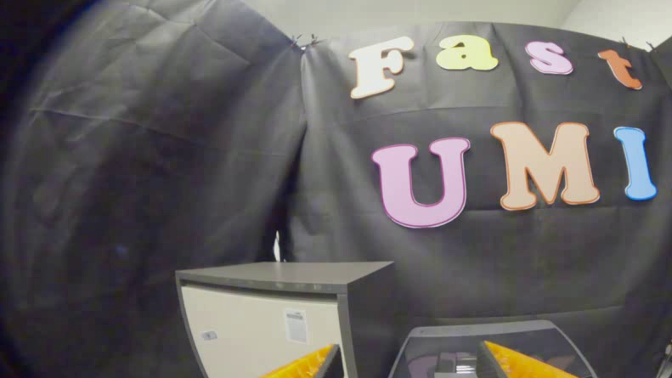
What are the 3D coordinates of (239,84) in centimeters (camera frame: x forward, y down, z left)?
(80.8, -39.0, 33.4)

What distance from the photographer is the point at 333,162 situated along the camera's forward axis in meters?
0.84

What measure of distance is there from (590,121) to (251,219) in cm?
105.8

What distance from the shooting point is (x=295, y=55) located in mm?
1034

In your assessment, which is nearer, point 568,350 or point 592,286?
point 568,350

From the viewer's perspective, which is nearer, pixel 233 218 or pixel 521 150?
pixel 521 150

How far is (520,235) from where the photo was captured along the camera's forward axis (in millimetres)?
565

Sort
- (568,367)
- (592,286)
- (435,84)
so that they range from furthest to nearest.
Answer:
(435,84) → (592,286) → (568,367)

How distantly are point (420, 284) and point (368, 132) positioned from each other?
20.37 inches

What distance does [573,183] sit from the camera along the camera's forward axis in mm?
533

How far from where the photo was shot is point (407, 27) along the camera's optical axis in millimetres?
902

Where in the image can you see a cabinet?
(272, 324)

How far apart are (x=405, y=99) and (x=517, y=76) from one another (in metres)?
0.37

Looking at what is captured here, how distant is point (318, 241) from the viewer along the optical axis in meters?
0.79

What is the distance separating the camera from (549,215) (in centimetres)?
54.5

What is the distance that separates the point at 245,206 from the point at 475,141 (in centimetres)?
66.9

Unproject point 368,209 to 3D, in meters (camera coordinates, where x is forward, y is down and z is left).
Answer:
(0.746, 0.063, -0.086)

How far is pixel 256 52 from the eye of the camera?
87.4 centimetres
